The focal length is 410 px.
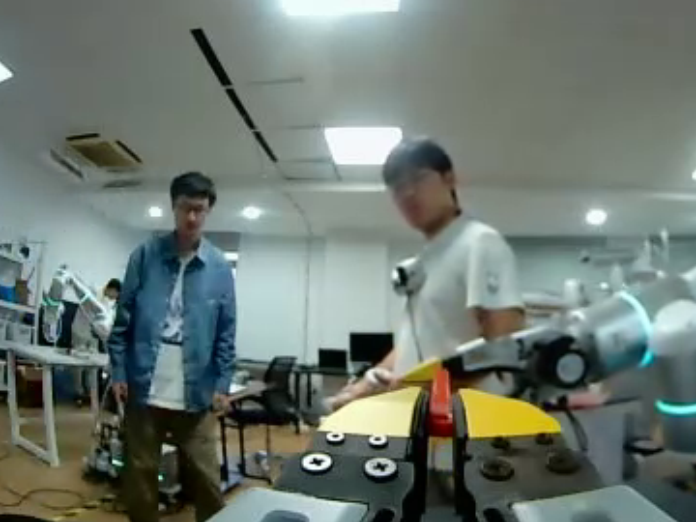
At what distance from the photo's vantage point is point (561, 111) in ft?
7.971

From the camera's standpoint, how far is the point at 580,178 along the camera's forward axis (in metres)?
3.453

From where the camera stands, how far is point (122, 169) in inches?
147.98

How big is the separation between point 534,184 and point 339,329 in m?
2.661

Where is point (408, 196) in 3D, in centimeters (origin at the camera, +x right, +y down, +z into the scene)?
(14.8, -15.9, 99.0)

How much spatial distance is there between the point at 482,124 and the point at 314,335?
3.034 m

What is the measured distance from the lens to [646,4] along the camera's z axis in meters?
1.347

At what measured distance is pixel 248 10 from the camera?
180.2cm

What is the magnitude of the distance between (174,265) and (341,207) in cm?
299.9

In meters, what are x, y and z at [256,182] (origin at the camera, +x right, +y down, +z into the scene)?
(-0.934, -0.748, 3.977)

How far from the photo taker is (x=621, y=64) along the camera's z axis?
1845 mm

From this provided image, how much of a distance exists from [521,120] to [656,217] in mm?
2809

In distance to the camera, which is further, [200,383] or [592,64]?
[592,64]

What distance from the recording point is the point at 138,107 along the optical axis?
8.823ft

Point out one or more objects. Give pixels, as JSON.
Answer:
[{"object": "red tape", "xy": [439, 408]}]

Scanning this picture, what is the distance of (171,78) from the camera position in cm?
236.4

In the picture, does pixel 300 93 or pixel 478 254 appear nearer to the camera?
pixel 478 254

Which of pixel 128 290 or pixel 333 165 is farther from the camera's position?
pixel 333 165
